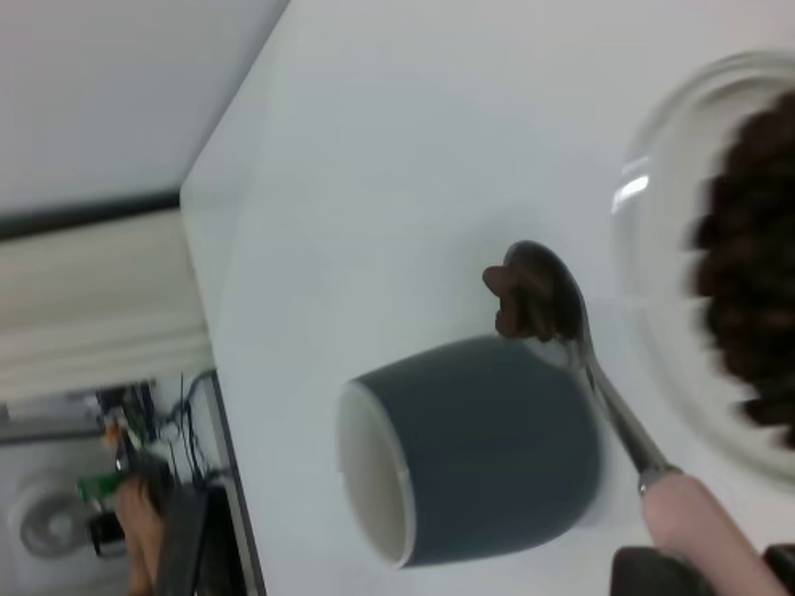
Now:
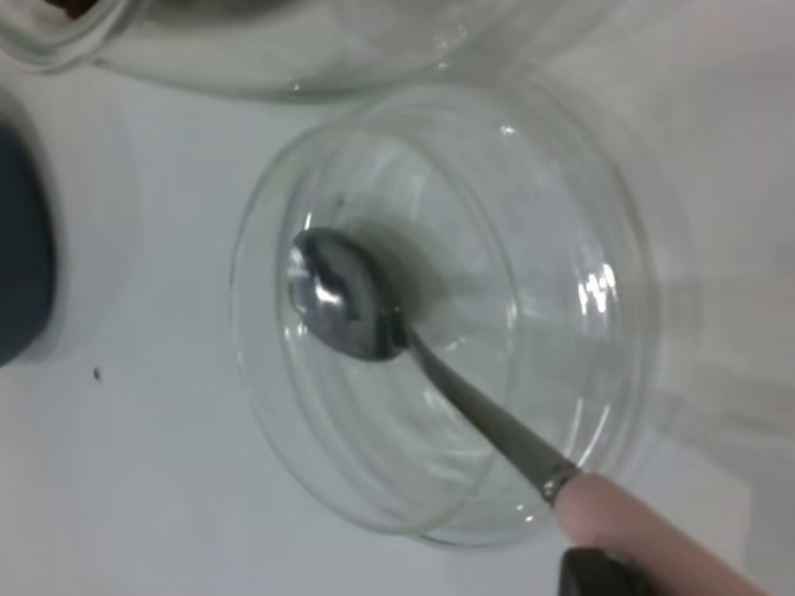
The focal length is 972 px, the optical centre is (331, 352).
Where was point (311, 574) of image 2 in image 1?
out of view
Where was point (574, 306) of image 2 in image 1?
out of view
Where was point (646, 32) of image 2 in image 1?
out of view
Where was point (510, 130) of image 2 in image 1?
out of view
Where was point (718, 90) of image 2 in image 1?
out of view
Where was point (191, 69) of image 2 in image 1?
hidden
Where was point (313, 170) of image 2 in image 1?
out of view
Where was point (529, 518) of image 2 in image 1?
out of view
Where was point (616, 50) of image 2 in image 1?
out of view
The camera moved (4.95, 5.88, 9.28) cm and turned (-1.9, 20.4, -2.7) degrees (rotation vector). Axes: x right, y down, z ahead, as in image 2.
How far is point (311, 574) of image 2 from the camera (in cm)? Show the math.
Match in image 1: out of view, so can't triangulate
Depth by eye: about 23.3 cm
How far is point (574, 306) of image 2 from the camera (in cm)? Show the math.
Match in image 1: out of view, so can't triangulate
Depth by eye: about 16.3 cm
